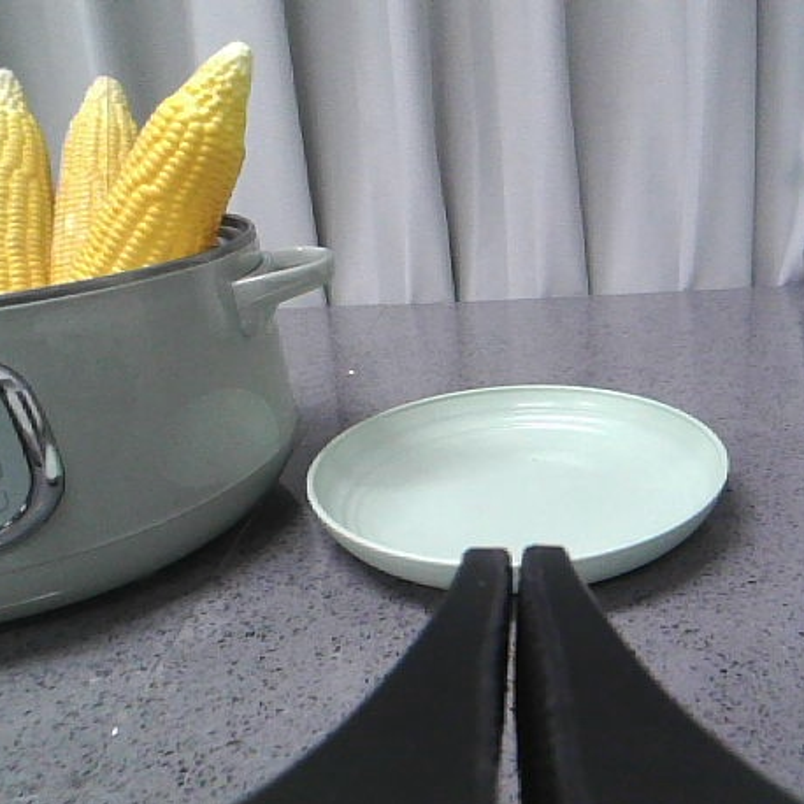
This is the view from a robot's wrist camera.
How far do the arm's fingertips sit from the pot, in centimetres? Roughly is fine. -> 26
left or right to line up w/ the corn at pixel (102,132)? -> left
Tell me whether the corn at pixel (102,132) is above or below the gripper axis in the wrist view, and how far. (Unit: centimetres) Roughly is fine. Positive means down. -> -3
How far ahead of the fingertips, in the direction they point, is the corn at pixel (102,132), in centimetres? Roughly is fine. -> 38
